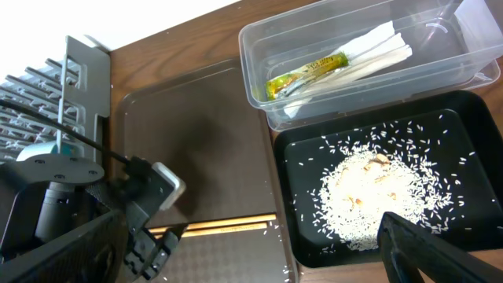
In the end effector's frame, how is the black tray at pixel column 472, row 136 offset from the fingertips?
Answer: In the end effector's own frame, reaching the black tray at pixel column 472, row 136 takes a move of 11.6 inches right, 2.5 inches down and 9.4 inches forward.
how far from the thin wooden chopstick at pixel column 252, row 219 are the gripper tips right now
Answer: The thin wooden chopstick at pixel column 252, row 219 sits 12.1 inches from the gripper's fingertips.
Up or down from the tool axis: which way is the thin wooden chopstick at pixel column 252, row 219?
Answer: In the gripper frame, the vertical direction toward the thin wooden chopstick at pixel column 252, row 219 is down.
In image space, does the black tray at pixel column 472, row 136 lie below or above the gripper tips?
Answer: The black tray at pixel column 472, row 136 appears above the gripper tips in the camera image.
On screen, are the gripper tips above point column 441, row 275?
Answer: Yes.
